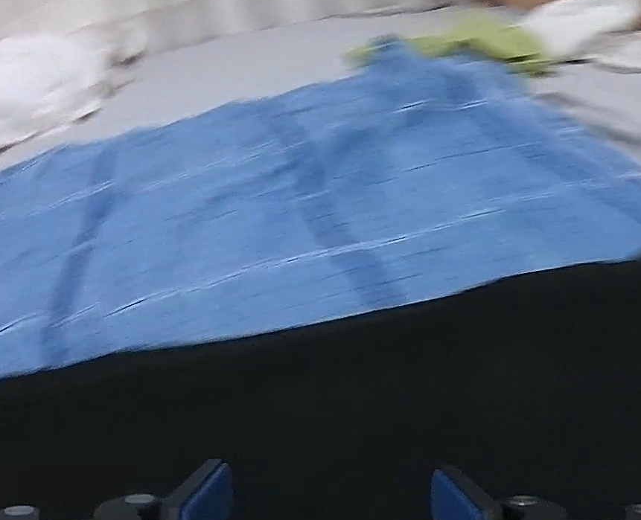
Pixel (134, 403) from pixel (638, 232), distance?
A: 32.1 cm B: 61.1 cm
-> A
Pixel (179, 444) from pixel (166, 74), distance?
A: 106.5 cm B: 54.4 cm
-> A
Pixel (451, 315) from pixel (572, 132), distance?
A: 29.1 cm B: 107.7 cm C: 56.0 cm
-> A
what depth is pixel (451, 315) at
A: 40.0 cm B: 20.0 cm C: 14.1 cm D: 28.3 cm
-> D
